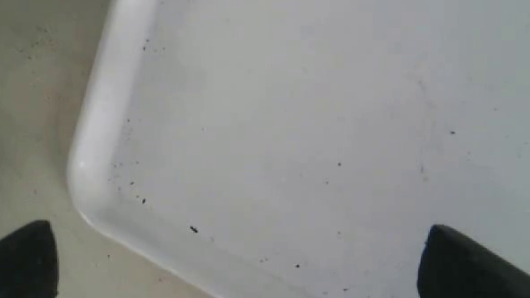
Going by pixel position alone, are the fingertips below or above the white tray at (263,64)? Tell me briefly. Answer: The fingertips appear below the white tray at (263,64) in the picture.
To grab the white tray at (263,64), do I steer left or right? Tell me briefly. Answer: For the white tray at (263,64), it's right.
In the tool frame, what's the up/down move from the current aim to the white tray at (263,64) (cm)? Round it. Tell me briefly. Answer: Nudge it 3 centimetres up.
